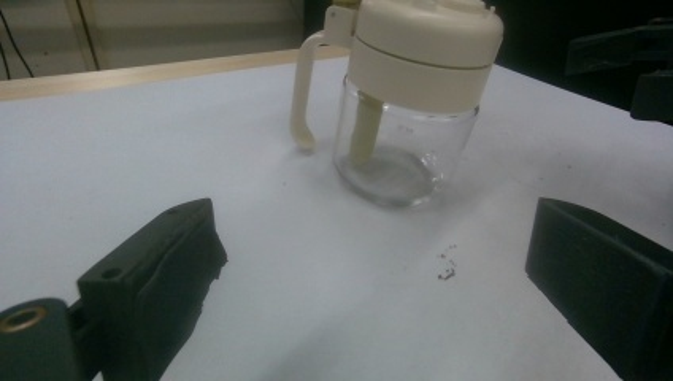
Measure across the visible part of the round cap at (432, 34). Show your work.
Physical span ≈ 7.4 cm
Endpoints: (356, 34), (502, 34)
Span in pixels = 502 - 356 = 146 px
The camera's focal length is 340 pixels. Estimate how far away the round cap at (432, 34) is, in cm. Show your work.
Depth = focal length * physical span / span in pixels = 340 * 7.4 / 146 = 17.2 cm
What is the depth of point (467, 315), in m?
0.17
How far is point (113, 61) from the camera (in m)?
1.24
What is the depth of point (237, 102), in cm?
31.2
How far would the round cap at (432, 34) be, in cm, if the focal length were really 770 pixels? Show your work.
Depth = focal length * physical span / span in pixels = 770 * 7.4 / 146 = 39.0 cm
